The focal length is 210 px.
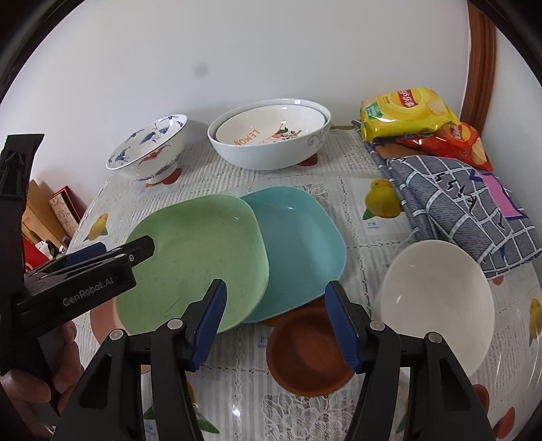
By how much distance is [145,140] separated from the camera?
0.36 m

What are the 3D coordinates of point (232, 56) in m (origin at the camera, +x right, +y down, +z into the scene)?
(-0.081, -0.334, 0.289)

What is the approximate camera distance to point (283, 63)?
30.6 centimetres

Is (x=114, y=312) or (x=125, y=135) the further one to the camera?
(x=125, y=135)

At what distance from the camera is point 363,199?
25.3cm

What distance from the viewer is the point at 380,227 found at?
22.5cm

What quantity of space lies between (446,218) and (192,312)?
0.23m

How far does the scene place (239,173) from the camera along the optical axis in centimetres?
31.9

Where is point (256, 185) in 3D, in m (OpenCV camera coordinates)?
(-0.025, -0.063, 0.283)

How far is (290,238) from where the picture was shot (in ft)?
0.73

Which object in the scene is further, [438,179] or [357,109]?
[357,109]

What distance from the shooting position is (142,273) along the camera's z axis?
0.17m

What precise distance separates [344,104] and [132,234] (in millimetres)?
442

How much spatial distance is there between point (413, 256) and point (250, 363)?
6.51 inches

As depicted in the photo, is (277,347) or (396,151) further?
(396,151)

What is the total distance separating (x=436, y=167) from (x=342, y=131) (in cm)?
21.2

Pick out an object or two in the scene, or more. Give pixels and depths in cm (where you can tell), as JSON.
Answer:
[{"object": "blue plate", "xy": [298, 244], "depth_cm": 21.8}, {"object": "green plate", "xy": [196, 261], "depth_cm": 19.1}, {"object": "brown bowl", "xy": [305, 356], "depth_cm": 14.7}, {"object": "plain white bowl", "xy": [437, 299], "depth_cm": 16.1}, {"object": "checked cloth", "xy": [460, 207]}]

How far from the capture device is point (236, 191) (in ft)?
0.93
